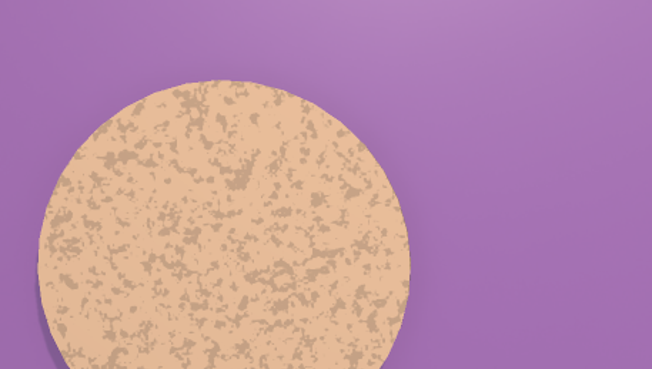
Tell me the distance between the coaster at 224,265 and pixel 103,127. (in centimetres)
4.2
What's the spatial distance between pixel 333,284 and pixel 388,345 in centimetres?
1.9
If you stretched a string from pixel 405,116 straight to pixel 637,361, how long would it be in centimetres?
8.0
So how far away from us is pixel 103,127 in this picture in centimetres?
22.6
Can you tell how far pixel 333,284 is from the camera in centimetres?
21.9
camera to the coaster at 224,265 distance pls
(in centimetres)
22.2
